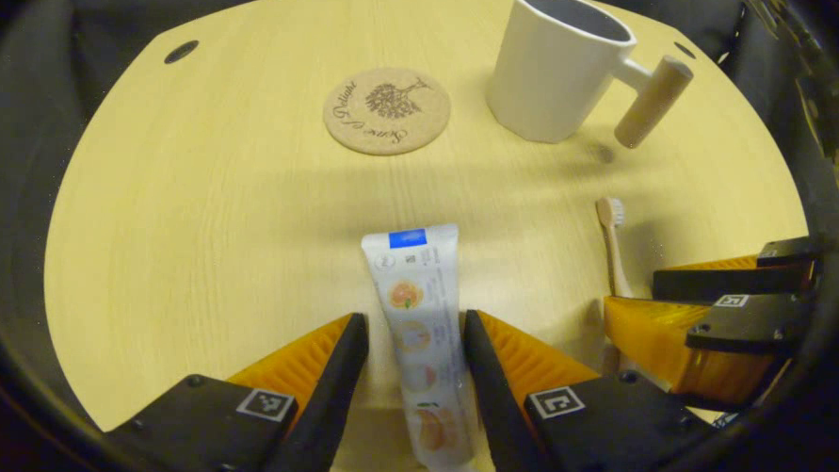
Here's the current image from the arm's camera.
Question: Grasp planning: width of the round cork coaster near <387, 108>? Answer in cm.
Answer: 8.9cm.

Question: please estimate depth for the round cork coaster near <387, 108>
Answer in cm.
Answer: 19.8cm.

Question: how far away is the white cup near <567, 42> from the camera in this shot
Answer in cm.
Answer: 11.2cm.

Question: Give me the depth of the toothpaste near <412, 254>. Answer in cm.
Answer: 14.1cm.

